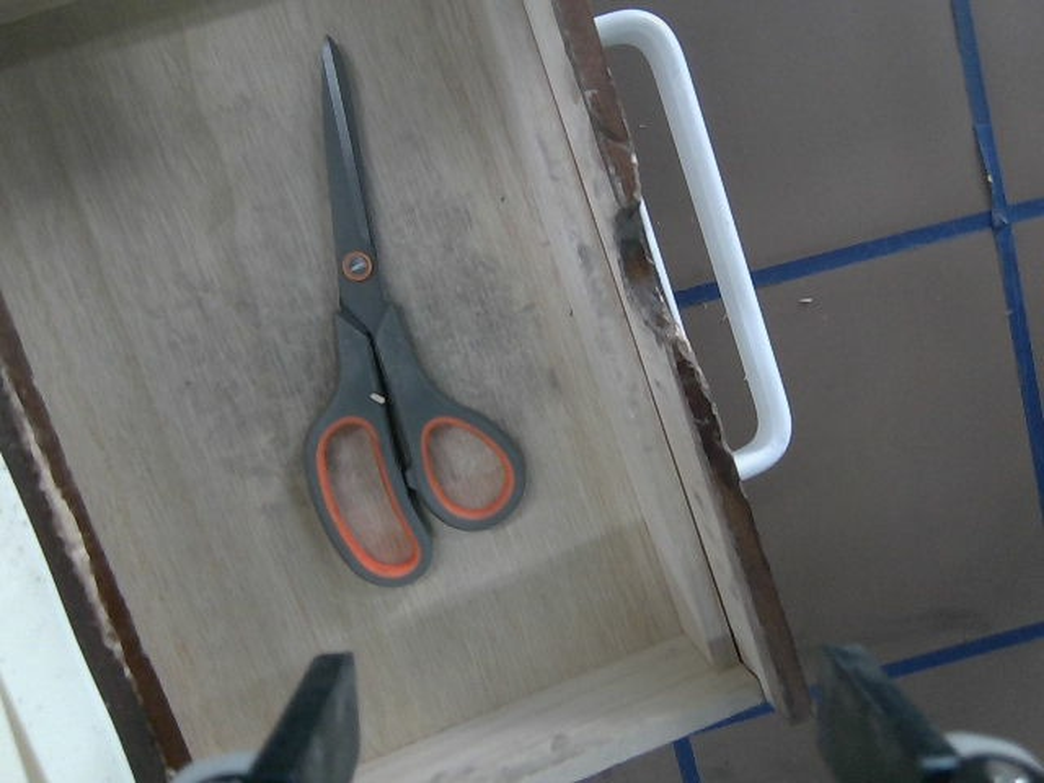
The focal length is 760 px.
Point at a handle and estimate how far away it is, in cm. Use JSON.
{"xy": [376, 529], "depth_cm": 28.5}
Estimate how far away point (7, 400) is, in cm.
19.3
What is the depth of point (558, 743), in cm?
26.6
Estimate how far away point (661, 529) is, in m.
0.29
